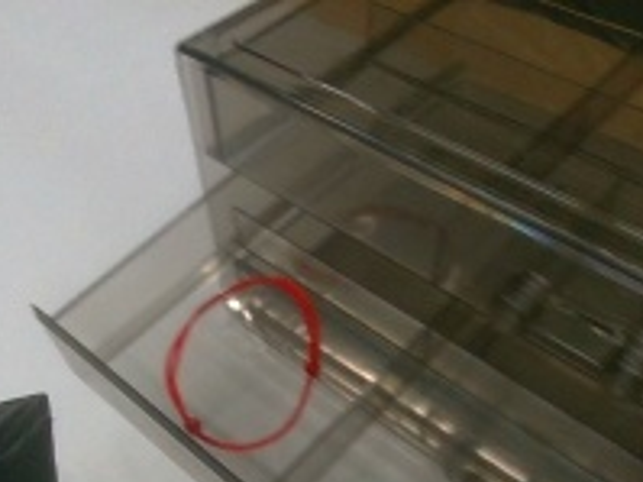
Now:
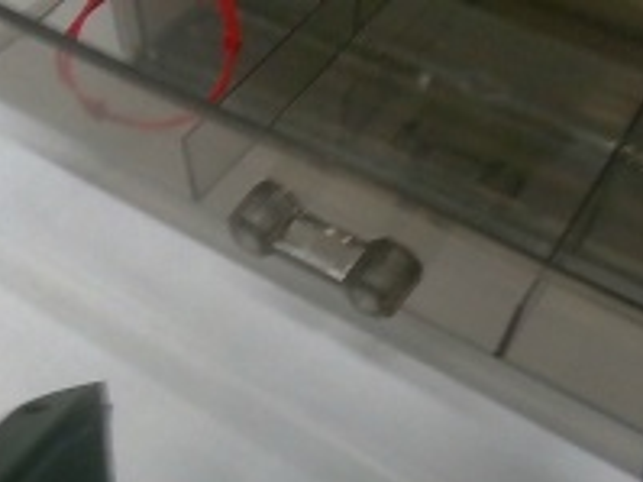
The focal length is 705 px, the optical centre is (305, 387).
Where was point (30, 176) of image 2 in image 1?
[132, 433]
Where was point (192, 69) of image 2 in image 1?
[282, 342]
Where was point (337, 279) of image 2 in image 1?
out of view
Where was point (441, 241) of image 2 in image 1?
out of view
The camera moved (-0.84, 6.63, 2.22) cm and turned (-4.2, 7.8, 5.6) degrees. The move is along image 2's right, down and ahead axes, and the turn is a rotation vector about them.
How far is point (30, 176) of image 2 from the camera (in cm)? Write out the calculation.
Same point in image 1: (132, 433)
Lens distortion: small
Without the rotation = (132, 433) rotated by (4.2, -7.8, -5.6) degrees = (30, 404)
Parallax in y = 404 − 176 = 228 px
Pixels from centre = 404 − 387 = 17 px
Depth = (focal length × move down − pixels from centre × move ahead) ÷ parallax = (705 × 6.63 − 17 × 2.22) ÷ 228 = (4674.15 − 37.74) ÷ 228 = 4636.41 ÷ 228 = 20.3 cm
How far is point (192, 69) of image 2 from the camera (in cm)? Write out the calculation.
Same point in image 1: (282, 342)
Lens distortion: small
Without the rotation = (282, 342) rotated by (4.2, -7.8, -5.6) degrees = (177, 296)
Parallax in y = 296 − 69 = 227 px
Pixels from centre = 296 − 387 = -91 px
Depth = (focal length × move down − pixels from centre × move ahead) ÷ parallax = (705 × 6.63 − (-91) × 2.22) ÷ 227 = (4674.15 − (-202.02)) ÷ 227 = 4876.17 ÷ 227 = 21.5 cm
